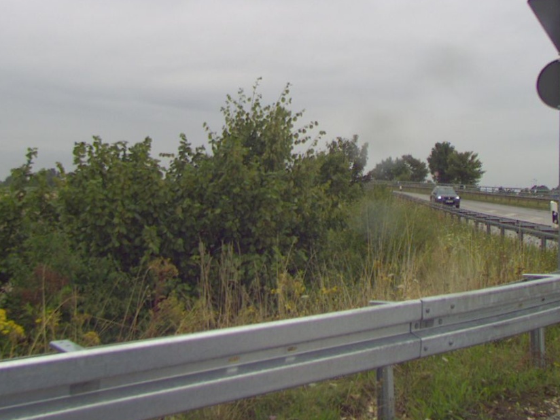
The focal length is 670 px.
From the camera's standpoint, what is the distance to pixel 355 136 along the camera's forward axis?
4979cm

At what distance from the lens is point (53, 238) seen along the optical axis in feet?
24.7

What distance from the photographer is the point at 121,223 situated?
8.11 meters

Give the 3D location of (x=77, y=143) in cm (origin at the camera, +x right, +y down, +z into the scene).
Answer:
(-267, -85, 872)

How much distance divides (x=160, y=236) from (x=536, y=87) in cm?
492

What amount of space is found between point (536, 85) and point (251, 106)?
4.11 m

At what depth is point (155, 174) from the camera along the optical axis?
33.3ft

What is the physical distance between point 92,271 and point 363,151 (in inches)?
1699

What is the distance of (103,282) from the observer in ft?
25.5

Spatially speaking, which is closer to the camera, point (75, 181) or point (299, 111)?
point (75, 181)

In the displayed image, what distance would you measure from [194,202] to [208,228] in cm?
38

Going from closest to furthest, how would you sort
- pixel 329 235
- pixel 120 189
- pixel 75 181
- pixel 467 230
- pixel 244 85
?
pixel 120 189 < pixel 75 181 < pixel 244 85 < pixel 329 235 < pixel 467 230

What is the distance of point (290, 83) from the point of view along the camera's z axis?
9.98 meters

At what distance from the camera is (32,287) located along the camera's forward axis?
701 centimetres

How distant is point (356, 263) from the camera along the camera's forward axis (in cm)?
1261

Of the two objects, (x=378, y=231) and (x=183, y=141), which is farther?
(x=378, y=231)

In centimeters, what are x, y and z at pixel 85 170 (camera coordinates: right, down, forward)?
(-254, -49, 867)

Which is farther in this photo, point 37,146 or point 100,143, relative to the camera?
point 37,146

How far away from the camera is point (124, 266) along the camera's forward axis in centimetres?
829

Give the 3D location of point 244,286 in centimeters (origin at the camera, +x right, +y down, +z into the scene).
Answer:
(-45, 91, 841)

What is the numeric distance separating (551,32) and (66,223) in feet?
20.9

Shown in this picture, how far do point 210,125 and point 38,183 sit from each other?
3.14 meters

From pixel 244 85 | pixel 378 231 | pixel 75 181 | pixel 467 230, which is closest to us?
pixel 75 181
